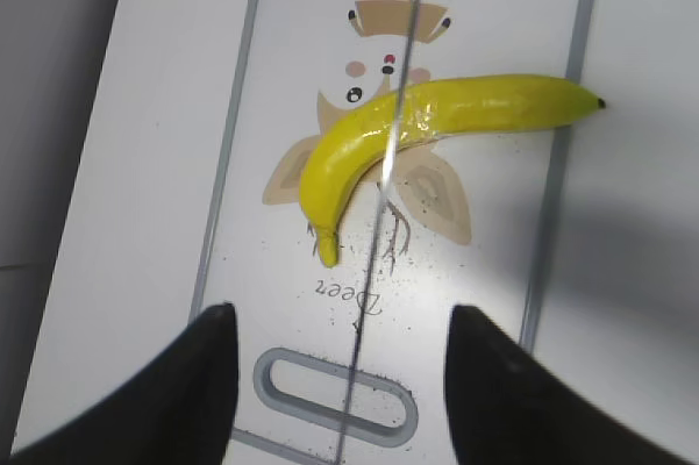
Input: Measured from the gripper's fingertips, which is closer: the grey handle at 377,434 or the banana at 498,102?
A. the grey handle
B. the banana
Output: B
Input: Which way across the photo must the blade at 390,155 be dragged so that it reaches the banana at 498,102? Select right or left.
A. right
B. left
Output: A
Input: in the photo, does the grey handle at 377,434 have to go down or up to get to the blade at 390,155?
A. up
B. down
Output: A
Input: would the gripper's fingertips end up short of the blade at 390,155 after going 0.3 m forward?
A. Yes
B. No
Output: B
